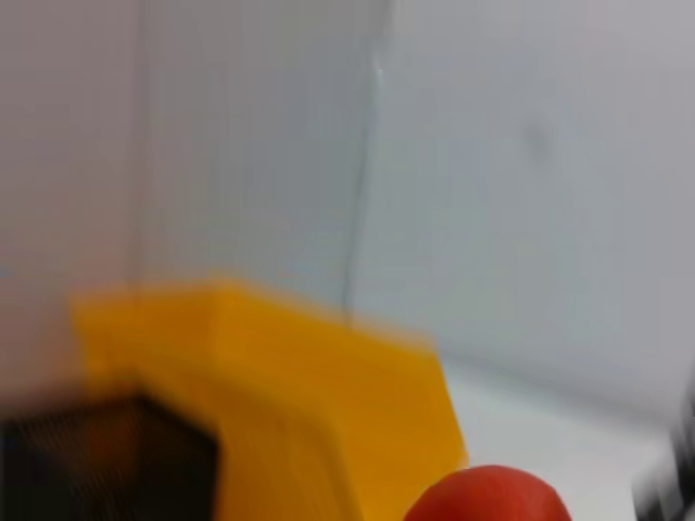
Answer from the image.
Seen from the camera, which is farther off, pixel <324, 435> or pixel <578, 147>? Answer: pixel <578, 147>
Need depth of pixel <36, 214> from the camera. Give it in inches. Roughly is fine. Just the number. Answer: 15
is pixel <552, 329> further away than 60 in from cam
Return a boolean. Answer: False
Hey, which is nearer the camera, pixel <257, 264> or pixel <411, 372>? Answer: pixel <411, 372>
